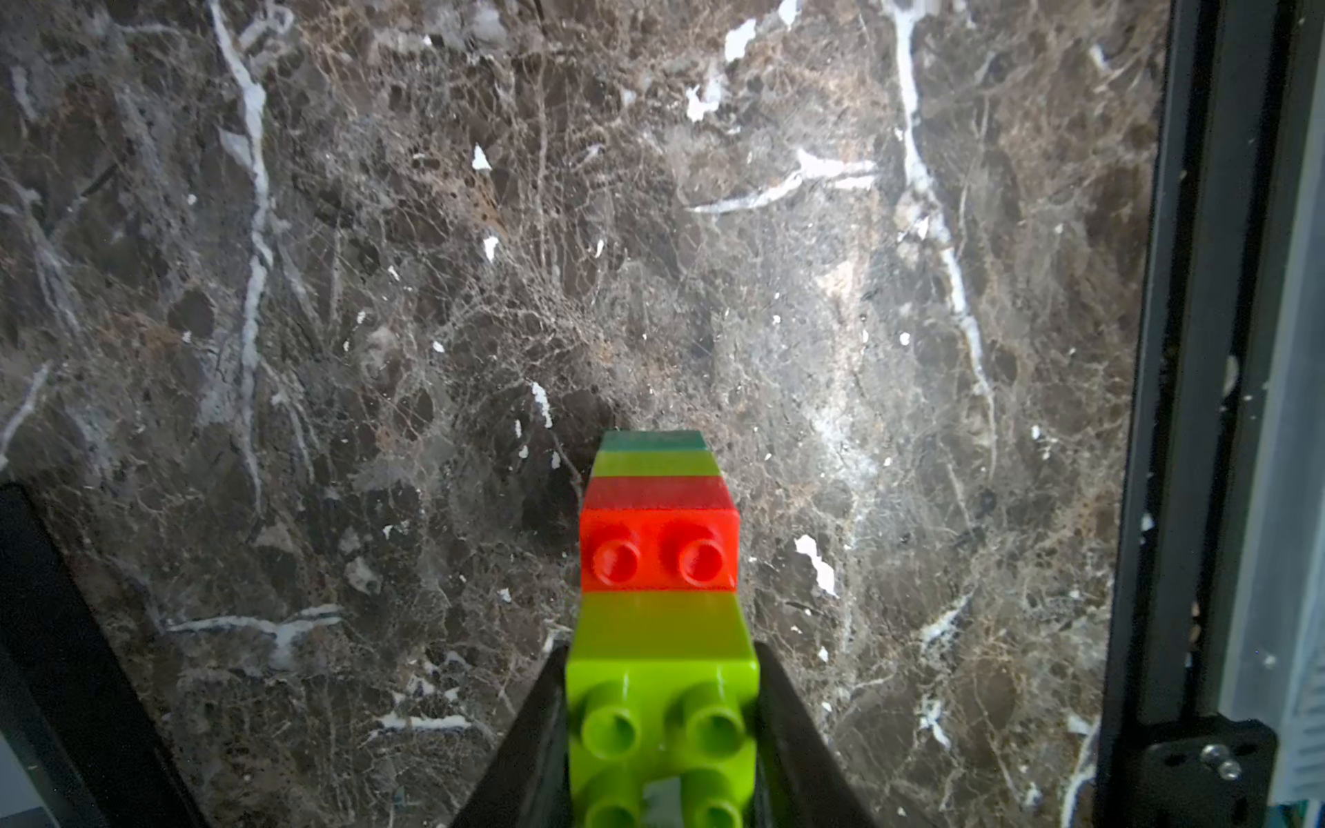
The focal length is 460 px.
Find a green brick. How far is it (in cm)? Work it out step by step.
Location: (664, 665)
Edges: (569, 709), (753, 709)
Apparent size = 753 - 569 = 184 px
Physical size ≈ 3.0 cm
Distance = focal length × physical size / apparent size = 460 × 3.0 / 184 = 7.5 cm
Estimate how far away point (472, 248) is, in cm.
17.2
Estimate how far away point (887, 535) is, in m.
0.202
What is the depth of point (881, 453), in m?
0.195
